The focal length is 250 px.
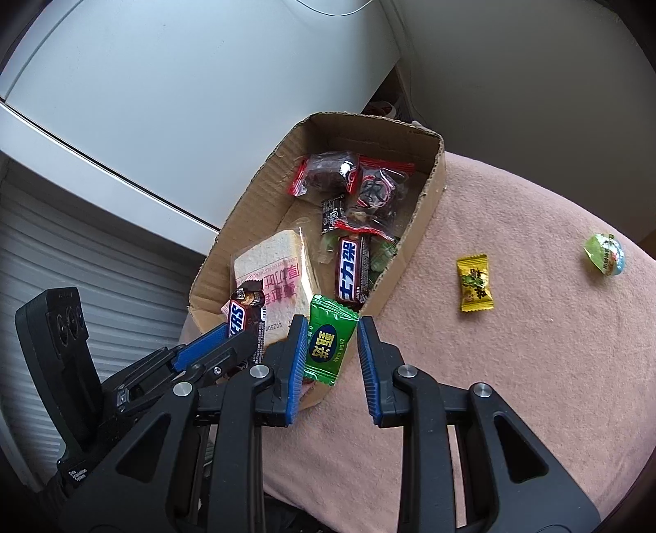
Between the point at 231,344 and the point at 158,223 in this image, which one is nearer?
the point at 231,344

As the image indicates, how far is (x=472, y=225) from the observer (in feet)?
0.667

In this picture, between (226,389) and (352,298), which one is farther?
(352,298)

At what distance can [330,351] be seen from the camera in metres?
0.119

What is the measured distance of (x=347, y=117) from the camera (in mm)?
228

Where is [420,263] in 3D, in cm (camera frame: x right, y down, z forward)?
(8.1, 0.4, 21.5)

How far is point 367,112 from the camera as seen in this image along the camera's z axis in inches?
24.91

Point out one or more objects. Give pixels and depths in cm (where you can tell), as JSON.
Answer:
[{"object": "round green-blue candy", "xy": [604, 255]}, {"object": "green wrapped candy", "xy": [328, 348], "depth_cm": 11.9}, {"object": "pink cloth", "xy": [533, 369], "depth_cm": 14.3}, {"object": "yellow candy", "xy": [475, 283], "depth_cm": 18.1}]

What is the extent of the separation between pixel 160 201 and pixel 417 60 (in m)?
0.665

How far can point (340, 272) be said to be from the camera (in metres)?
0.218

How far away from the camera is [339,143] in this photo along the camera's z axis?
0.918ft

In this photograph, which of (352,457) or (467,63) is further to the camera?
(467,63)

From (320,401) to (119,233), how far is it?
1.312 ft

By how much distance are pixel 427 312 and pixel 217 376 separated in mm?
168

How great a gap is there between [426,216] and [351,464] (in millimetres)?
235

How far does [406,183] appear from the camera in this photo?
239 millimetres

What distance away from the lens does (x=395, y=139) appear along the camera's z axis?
218mm

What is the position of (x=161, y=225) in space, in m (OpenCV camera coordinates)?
(-0.208, -0.042, 0.263)
